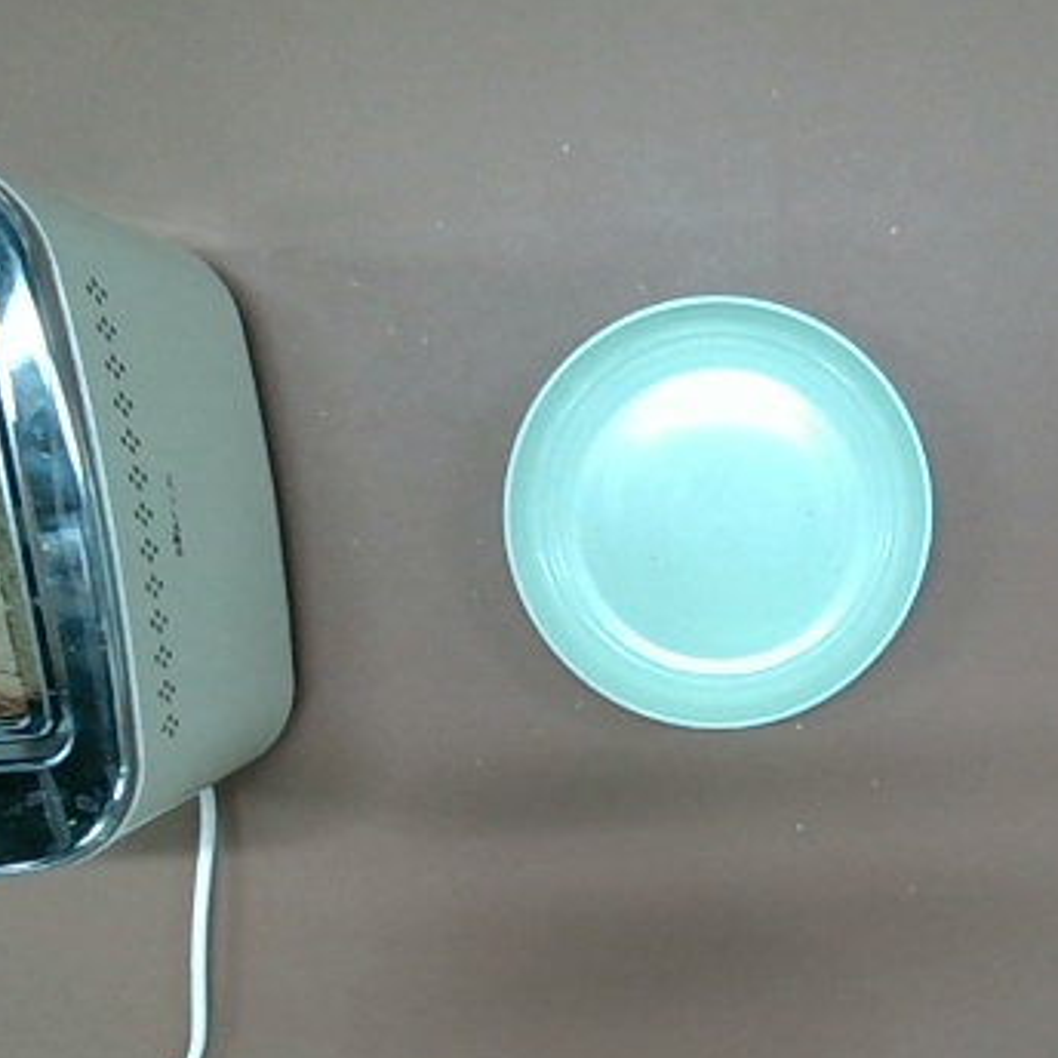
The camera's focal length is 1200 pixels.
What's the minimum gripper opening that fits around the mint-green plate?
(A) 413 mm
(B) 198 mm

(B)

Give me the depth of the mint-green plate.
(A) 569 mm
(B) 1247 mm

(A)

